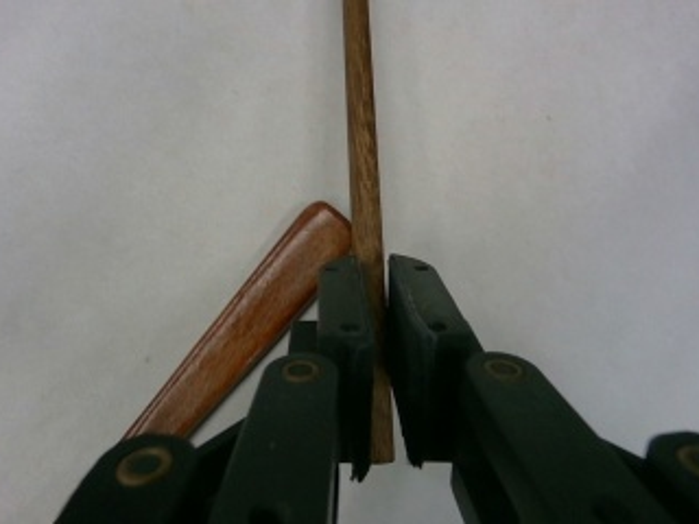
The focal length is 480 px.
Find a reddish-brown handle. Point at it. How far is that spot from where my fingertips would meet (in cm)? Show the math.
Where the fingertips would meet: pixel (374, 294), depth ~ 11.4 cm
Reddish-brown handle: pixel (274, 295), depth ~ 11.6 cm
Ahead = object depth - fingertip depth = 11.6 - 11.4 = 0.2 cm
Right of the fingertips ~ -2.4 cm
Down from the fingertips ~ 0.1 cm
Distance = sqrt(ahead**2 + right**2 + down**2) = sqrt(0.2**2 + (-2.4)**2 + 0.1**2) = 2.4 cm
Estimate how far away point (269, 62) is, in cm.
12.5
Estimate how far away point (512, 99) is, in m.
0.130
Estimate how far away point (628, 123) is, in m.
0.133
